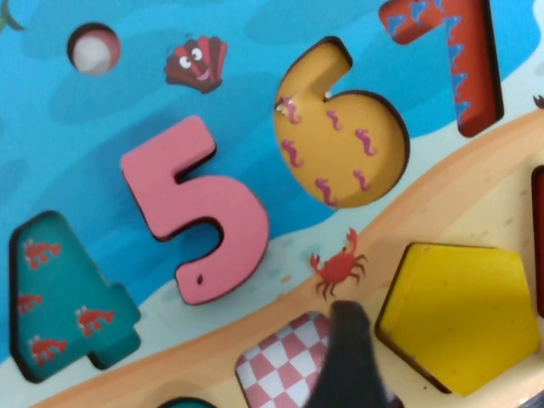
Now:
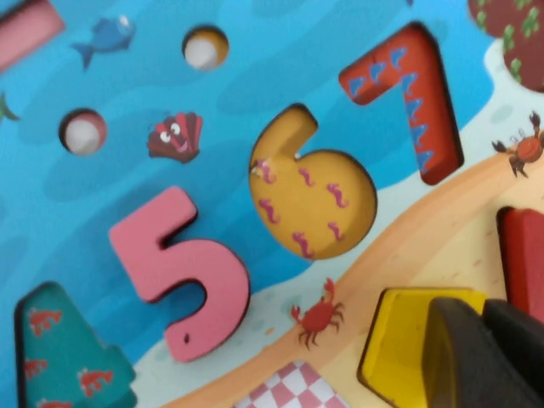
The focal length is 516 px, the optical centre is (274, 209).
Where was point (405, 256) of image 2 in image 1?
[434, 210]
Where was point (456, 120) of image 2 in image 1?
[498, 70]
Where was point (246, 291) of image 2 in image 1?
[266, 235]
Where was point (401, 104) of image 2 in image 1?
[442, 47]
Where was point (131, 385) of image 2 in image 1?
[135, 326]
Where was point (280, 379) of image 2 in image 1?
[292, 330]
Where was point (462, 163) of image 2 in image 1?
[502, 116]
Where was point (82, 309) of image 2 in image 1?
[84, 243]
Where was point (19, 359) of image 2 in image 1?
[12, 293]
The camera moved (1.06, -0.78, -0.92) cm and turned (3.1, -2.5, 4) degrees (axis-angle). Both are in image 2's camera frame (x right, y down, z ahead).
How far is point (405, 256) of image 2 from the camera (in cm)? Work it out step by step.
Same point in image 1: (434, 210)
Lens distortion: small
Corrected for the turn = (434, 210) rotated by (-3.1, 2.5, -4) degrees = (460, 226)
Shift in x = 460 - 405 = 55 px
Pixels from centre = 460 - 274 = 186 px
Depth = (focal length * move right - pixels from centre * move ahead) / shift = (516 * 1.06 - 186 * (-0.92)) / 55 = (546.96 - (-171.12)) / 55 = 718.08 / 55 = 13.1 cm
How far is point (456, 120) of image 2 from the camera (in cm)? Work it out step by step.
Same point in image 1: (498, 70)
Lens distortion: small
Corrected for the turn = (498, 70) rotated by (-3.1, 2.5, -4) degrees = (512, 81)
Shift in x = 512 - 456 = 56 px
Pixels from centre = 512 - 274 = 238 px
Depth = (focal length * move right - pixels from centre * move ahead) / shift = (516 * 1.06 - 238 * (-0.92)) / 56 = (546.96 - (-218.96)) / 56 = 765.92 / 56 = 13.7 cm
